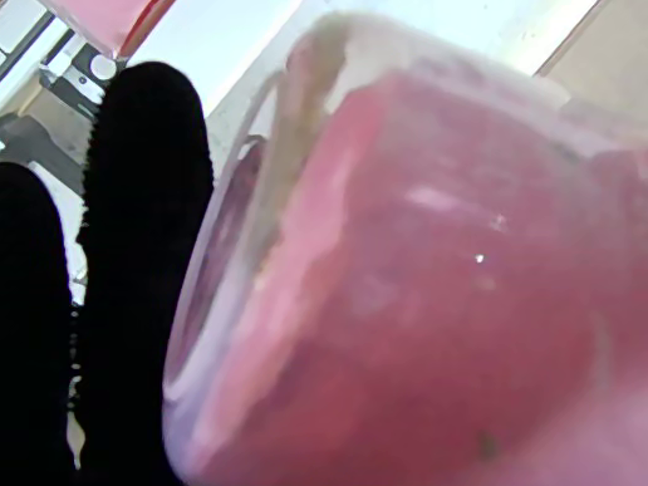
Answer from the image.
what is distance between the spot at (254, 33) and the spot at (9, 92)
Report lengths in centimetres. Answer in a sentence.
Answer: The spot at (254, 33) and the spot at (9, 92) sit about 41.5 centimetres from each other.
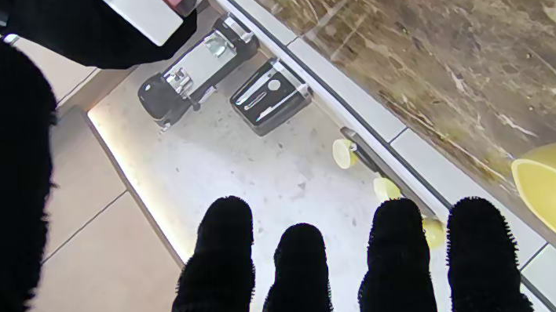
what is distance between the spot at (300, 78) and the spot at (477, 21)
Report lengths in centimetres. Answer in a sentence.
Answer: The spot at (300, 78) and the spot at (477, 21) sit about 45.5 centimetres from each other.
